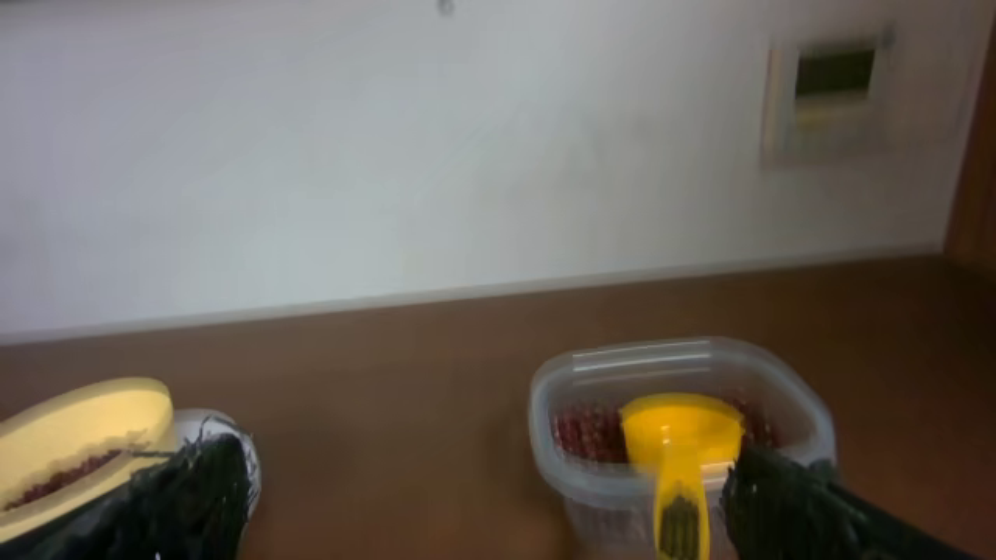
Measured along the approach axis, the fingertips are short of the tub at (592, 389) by 8.4 in.
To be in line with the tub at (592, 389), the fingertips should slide 2.6 in right.
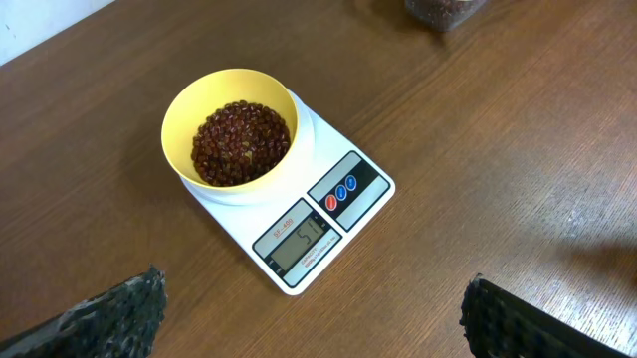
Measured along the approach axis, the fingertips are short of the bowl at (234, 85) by 10.0 in.
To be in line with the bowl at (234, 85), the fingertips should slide 3.3 in left.
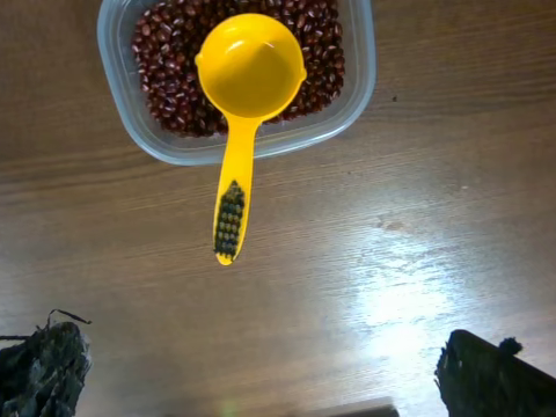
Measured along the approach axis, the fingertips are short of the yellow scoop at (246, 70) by 7.1 in.
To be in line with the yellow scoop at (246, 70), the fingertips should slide 0.6 in left.
